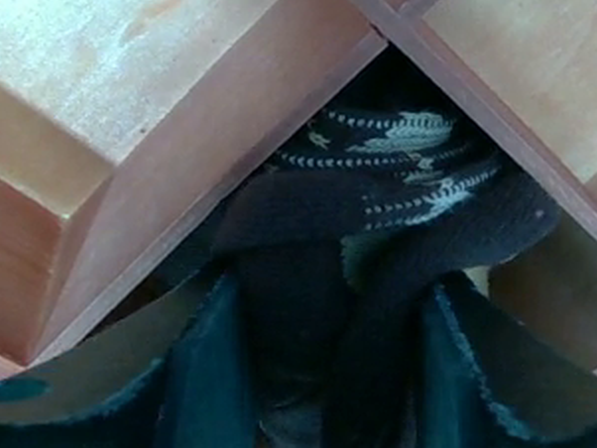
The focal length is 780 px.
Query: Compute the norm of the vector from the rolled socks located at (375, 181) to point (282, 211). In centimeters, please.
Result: 1.6cm
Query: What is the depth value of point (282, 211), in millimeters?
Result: 122mm
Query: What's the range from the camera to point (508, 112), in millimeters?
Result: 164mm
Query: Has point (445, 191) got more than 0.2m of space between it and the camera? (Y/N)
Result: N
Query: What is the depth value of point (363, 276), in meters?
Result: 0.132m
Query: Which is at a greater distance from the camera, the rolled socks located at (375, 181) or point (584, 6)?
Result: Point (584, 6)
